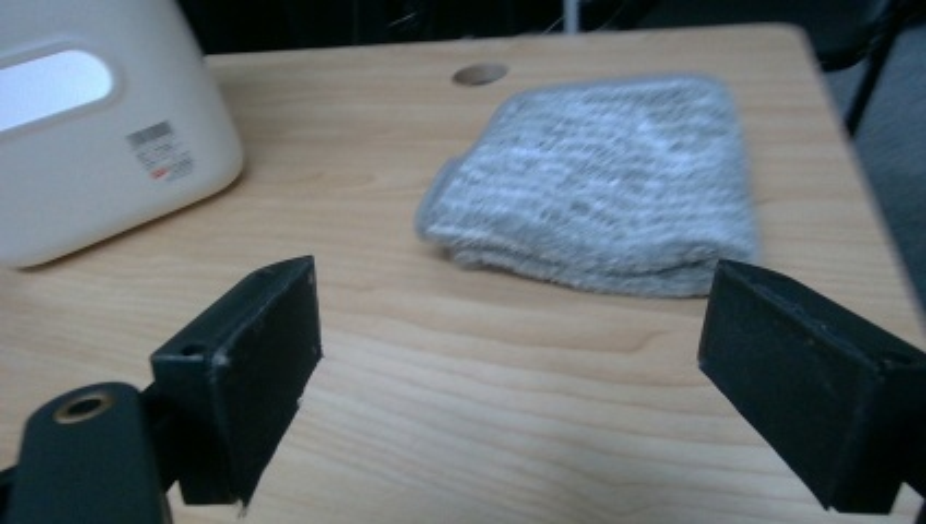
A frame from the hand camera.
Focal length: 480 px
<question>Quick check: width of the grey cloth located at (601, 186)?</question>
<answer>15.0 cm.</answer>
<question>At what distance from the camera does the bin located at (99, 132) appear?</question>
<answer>27.0 cm.</answer>
